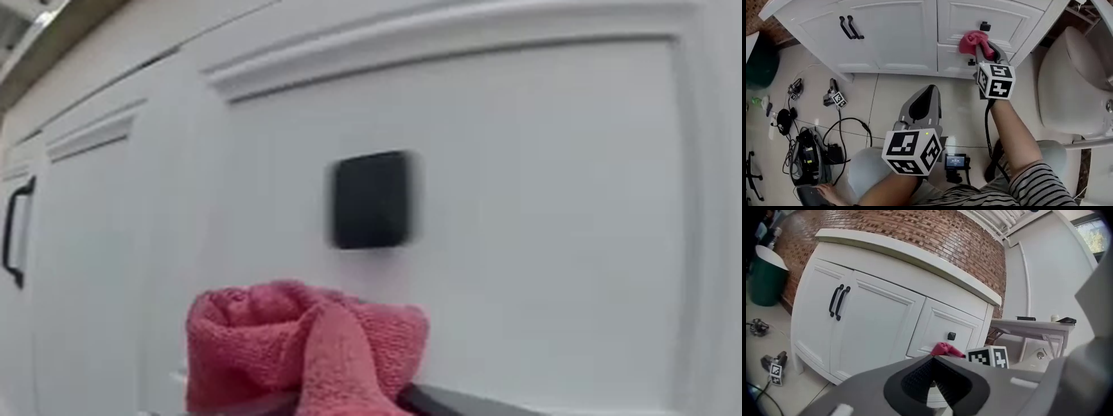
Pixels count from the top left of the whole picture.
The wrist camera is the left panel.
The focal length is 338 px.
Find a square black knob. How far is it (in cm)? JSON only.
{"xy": [371, 198], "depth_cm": 11.7}
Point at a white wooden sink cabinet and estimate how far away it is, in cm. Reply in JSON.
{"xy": [625, 217], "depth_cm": 9.5}
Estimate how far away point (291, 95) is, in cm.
15.2
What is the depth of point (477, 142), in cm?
11.7
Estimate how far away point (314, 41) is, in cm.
14.7
